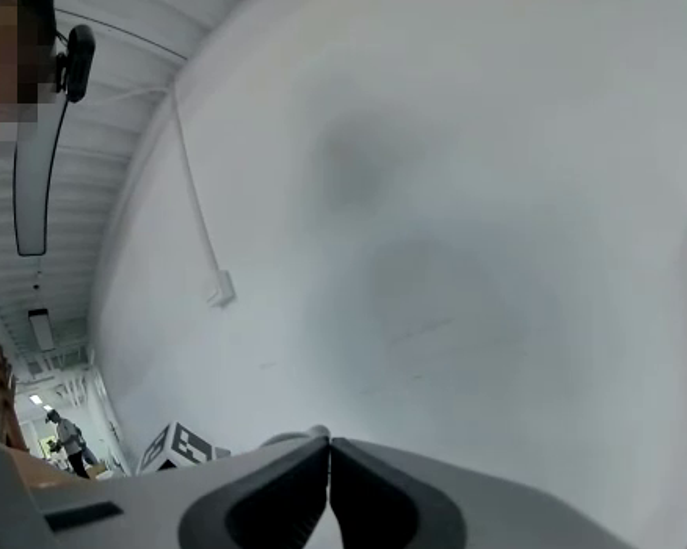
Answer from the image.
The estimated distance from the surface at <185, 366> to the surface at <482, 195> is 1.093 m.
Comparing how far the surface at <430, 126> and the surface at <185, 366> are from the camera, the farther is the surface at <185, 366>.
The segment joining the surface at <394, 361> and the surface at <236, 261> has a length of 0.502 m.
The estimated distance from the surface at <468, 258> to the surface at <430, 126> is 0.263 m.
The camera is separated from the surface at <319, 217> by 0.525 m.
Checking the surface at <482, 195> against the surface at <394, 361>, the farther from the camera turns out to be the surface at <394, 361>.
